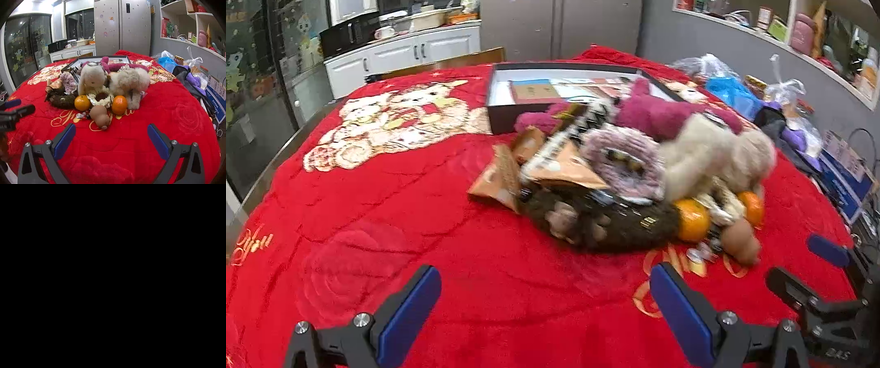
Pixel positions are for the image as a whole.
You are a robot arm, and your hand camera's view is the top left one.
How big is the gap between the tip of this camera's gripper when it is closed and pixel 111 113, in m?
0.054

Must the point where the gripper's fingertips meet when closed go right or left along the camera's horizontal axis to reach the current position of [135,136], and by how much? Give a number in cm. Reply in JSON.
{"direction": "right", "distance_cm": 4.3}

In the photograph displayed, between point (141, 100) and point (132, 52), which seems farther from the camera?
point (132, 52)

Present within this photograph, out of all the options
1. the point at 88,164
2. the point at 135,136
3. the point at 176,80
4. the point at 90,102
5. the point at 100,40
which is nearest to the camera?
the point at 88,164

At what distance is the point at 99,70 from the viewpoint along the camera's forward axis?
17.2 centimetres

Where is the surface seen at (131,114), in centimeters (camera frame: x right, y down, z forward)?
(4.3, 3.5, 18.1)

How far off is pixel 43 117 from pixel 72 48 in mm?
1935

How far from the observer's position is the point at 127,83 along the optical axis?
0.573 ft

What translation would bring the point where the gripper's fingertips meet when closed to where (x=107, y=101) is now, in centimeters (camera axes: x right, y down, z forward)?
(-1.0, -2.8, 4.8)

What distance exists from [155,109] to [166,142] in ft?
0.455

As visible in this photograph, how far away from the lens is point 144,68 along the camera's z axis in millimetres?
247

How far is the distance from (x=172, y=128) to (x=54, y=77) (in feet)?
1.625

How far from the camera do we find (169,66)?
0.347m

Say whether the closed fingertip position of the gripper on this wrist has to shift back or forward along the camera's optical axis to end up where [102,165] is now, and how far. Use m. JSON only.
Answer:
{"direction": "back", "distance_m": 0.027}

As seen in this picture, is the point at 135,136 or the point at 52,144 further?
the point at 135,136

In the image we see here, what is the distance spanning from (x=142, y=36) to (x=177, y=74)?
113.1 cm

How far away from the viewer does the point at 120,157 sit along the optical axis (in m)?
0.113

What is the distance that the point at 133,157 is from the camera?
112mm

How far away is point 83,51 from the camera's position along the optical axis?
163.0cm

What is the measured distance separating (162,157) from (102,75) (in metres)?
0.176

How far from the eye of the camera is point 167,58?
363mm

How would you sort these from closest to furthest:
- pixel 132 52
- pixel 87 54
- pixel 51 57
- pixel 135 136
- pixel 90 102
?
pixel 135 136, pixel 90 102, pixel 132 52, pixel 87 54, pixel 51 57

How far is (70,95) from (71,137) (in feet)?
0.425

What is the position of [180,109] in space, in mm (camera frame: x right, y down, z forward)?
(186, 31, 179)

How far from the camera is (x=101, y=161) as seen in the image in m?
0.108

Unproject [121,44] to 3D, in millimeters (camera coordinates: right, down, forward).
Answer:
(168, -829, 1176)

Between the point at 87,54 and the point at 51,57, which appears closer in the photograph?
the point at 87,54
